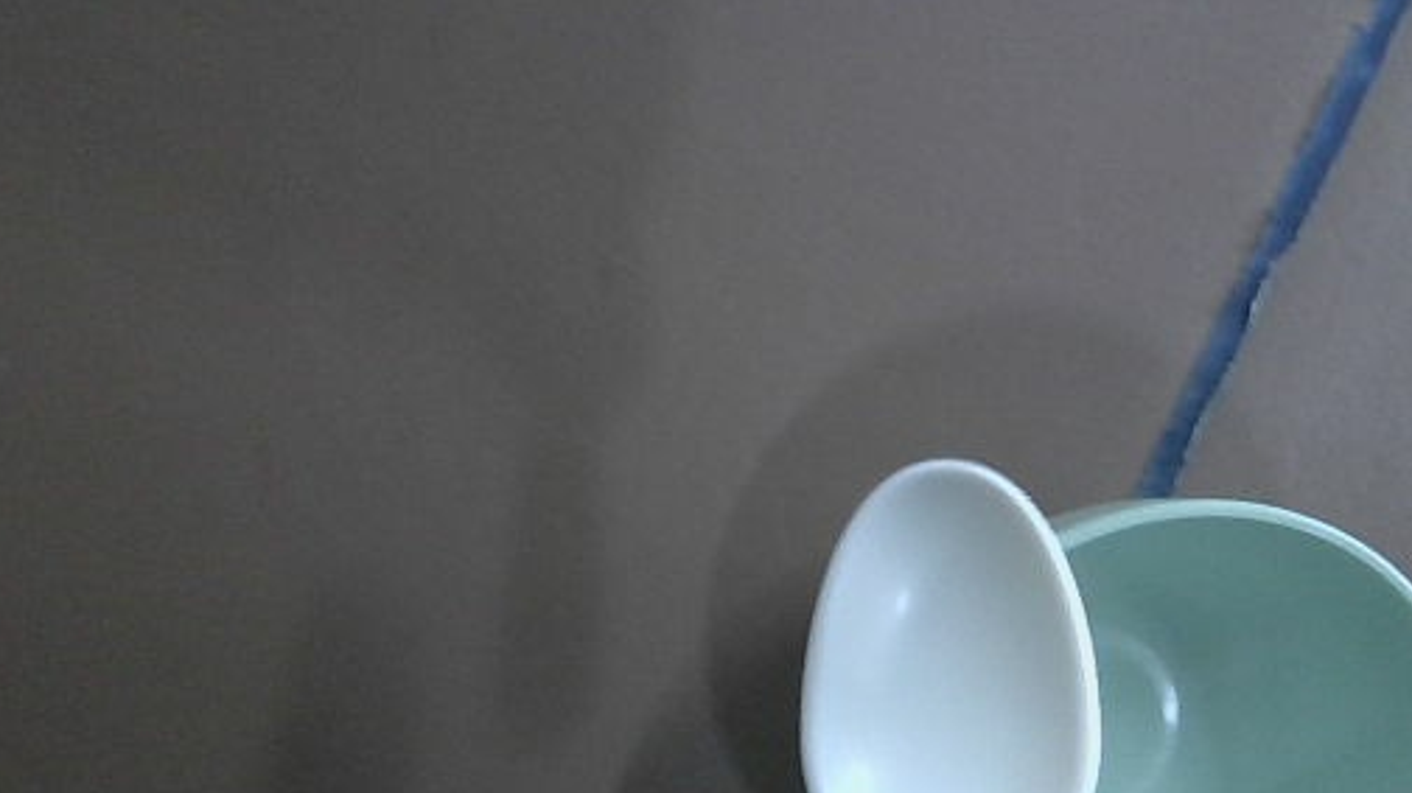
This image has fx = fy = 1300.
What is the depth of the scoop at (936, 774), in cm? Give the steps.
True span ≈ 3.5 cm
Opposite edges: (805, 774), (1096, 774)
Apparent span = 1096 - 805 = 291 px
Distance = focal length × true span / apparent span = 1300 × 3.5 / 291 = 15.6 cm
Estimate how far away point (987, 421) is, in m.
0.29
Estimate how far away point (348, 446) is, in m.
0.26
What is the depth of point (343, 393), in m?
0.26
